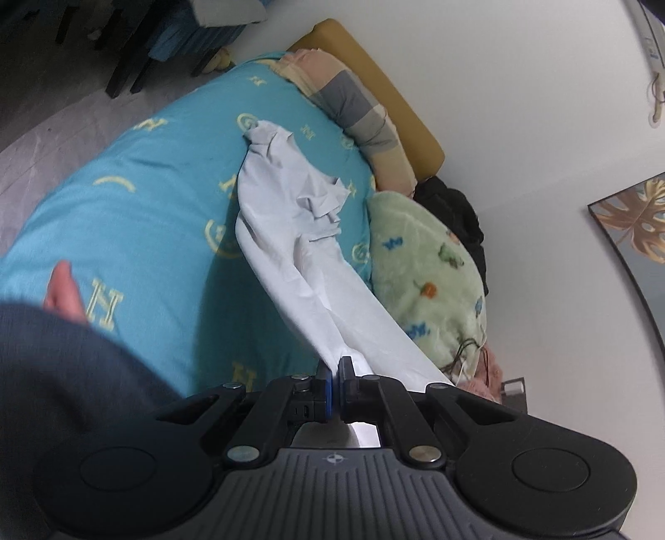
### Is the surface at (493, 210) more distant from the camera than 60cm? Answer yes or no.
yes

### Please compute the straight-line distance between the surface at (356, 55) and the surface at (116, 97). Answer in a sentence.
The distance is about 88.4cm.

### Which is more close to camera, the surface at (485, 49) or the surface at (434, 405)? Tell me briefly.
Going with the surface at (434, 405).

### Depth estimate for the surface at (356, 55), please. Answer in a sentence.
The surface at (356, 55) sits about 93.0cm away.

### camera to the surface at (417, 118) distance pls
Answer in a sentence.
I'd say 115.1cm.

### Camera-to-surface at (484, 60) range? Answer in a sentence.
It's 90.2cm away.

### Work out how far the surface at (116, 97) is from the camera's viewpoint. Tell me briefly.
Roughly 68.3cm from the viewpoint.

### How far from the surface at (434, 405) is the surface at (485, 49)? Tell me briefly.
Looks like 140.5cm.

